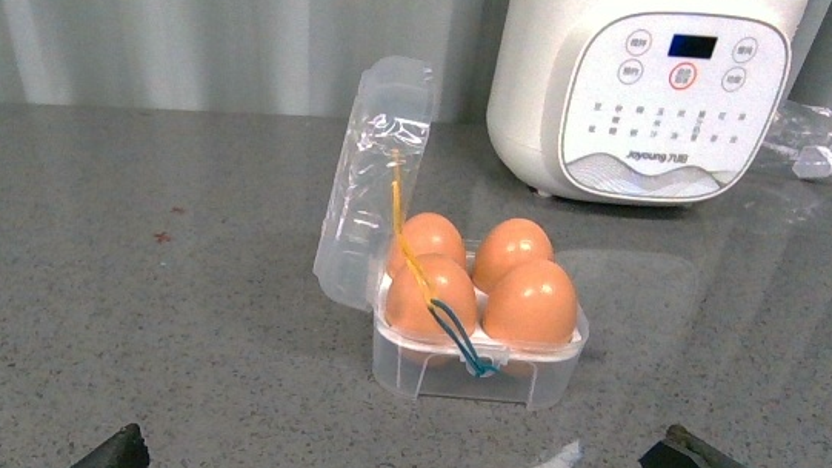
How wide is the egg @ (532,305), for grasping purposes?
Answer:
3.9 centimetres.
Taking depth into account, what's the distance between the white kitchen appliance @ (645,59) and the box @ (392,113)?
Answer:
28.5 centimetres.
Tell me how far into the scene the white kitchen appliance sits, measured from the camera.
Answer:
41.4 centimetres.
Give the depth of the egg @ (532,305) relative to the camera.
Answer:
26.4 centimetres.
